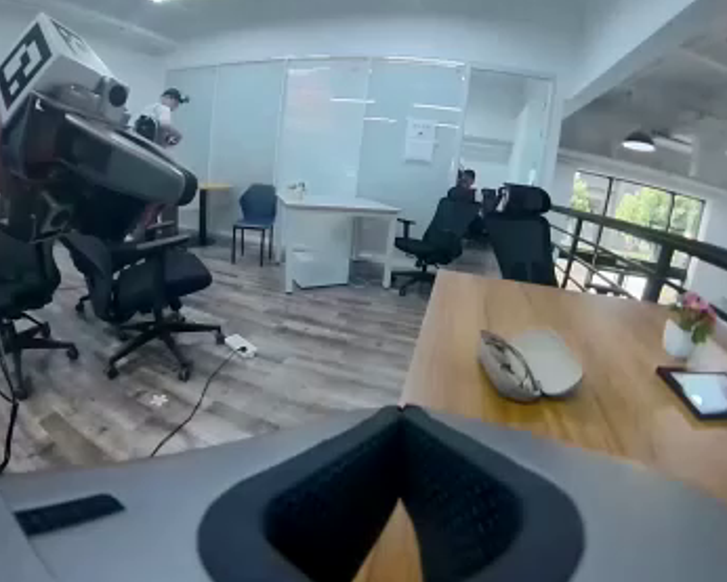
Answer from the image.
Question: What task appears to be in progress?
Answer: Possibly handling an eyeglasses case

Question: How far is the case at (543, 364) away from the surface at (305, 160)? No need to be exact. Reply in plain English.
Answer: It's about 367 cm.

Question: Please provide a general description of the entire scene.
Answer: The photo shows a bright office with glass partitions, several black office chairs, a white desk and a wooden table. An open case, a small potted plant with pink flowers and a framed item rest on the wooden table. Parts of robotic or gripper equipment appear in the foreground and at the upper left, and people are visible in the background.

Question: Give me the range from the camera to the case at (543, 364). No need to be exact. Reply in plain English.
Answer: Maybe 46 cm.

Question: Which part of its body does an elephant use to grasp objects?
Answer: An elephant uses its trunk to grasp objects.

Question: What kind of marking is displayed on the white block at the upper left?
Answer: A black-and-white square marker pattern

